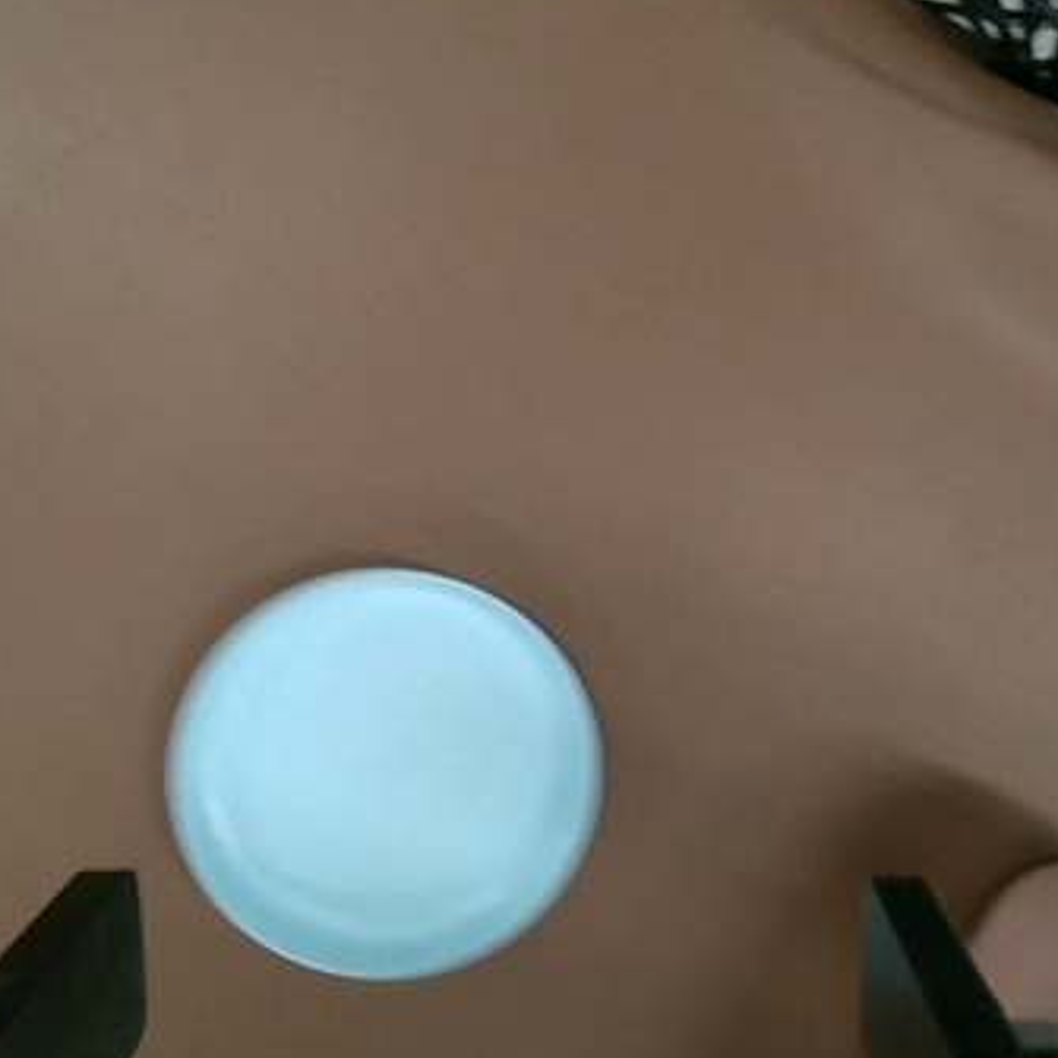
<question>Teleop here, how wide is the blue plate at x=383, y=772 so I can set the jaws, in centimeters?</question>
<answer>19 cm</answer>
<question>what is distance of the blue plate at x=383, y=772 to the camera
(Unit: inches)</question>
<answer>22 in</answer>
